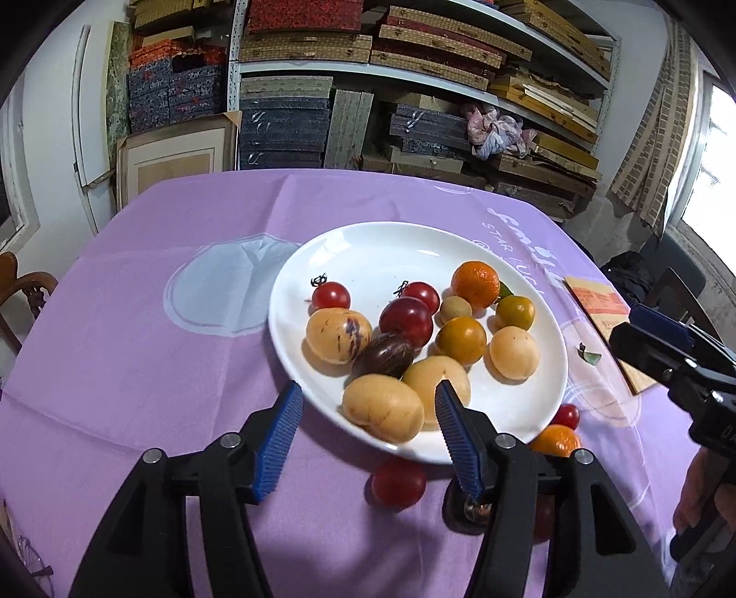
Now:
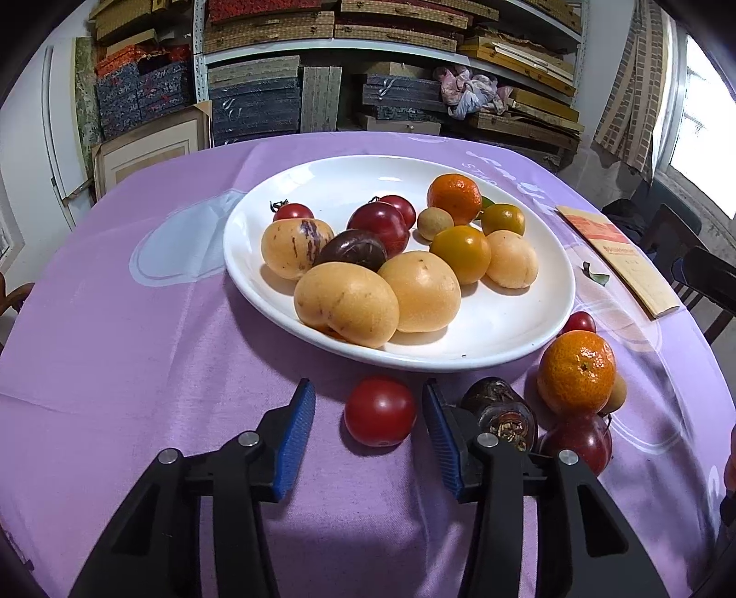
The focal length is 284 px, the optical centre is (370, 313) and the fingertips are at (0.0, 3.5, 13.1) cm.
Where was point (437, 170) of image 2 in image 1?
[462, 248]
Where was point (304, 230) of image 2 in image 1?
[349, 328]
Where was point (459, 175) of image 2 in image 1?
[483, 264]
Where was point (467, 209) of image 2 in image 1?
[486, 298]
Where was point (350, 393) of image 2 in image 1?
[375, 466]
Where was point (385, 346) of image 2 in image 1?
[410, 442]
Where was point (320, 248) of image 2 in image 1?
[361, 347]
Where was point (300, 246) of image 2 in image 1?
[344, 344]
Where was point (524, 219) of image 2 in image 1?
[534, 310]
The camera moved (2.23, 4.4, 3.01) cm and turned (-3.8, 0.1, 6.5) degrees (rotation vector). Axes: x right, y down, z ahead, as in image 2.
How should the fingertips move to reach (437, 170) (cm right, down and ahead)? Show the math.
Match in image 1: (462, 248)
Lens distortion: too large to triangulate
Depth by eye ≈ 27.2 cm
Right of the camera ≈ 7.2 cm
Down from the camera ≈ -15.4 cm
Offset = (right, down, depth) − fingertips = (7.2, -15.4, 27.2) − (0.0, 3.5, 13.1) = (7.2, -18.9, 14.1) cm
If I closed now, would that point be between the fingertips? no
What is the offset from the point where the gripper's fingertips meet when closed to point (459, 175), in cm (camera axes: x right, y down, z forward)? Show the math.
Match in image 1: (483, 264)
Lens distortion: too large to triangulate
Depth by eye ≈ 21.1 cm
Right of the camera ≈ 7.5 cm
Down from the camera ≈ -11.6 cm
Offset = (right, down, depth) − fingertips = (7.5, -11.6, 21.1) − (0.0, 3.5, 13.1) = (7.5, -15.1, 8.0) cm
If I closed now, would that point be between the fingertips? no
